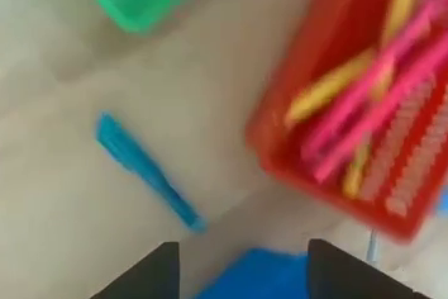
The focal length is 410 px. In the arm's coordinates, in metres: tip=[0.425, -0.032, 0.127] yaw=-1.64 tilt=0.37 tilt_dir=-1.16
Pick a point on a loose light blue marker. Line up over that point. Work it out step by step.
Loose light blue marker: pixel (139, 162)
Where the gripper would land: (147, 178)
Gap right in the picture ≈ -0.004 m
Gap up in the picture ≈ 0.009 m
Picture right, in the arm's axes = (cos(yaw), sin(yaw)) = (cos(-1.64), sin(-1.64)) = (-0.069, -0.998)
Picture up, in the arm's axes = (-sin(yaw), cos(yaw)) = (0.998, -0.069)
Move = gap right × picture right + gap up × picture up = -0.004 × (-0.069, -0.998) + 0.009 × (0.998, -0.069) = (0.009, 0.003) m
Target = tip + move = (0.425, -0.032) + (0.009, 0.003) = (0.434, -0.029) m
Distance to move = √(0.009² + 0.003²) = 0.009 m
Lined up already (within 0.02 m)? 0.009 < 0.02, so yes
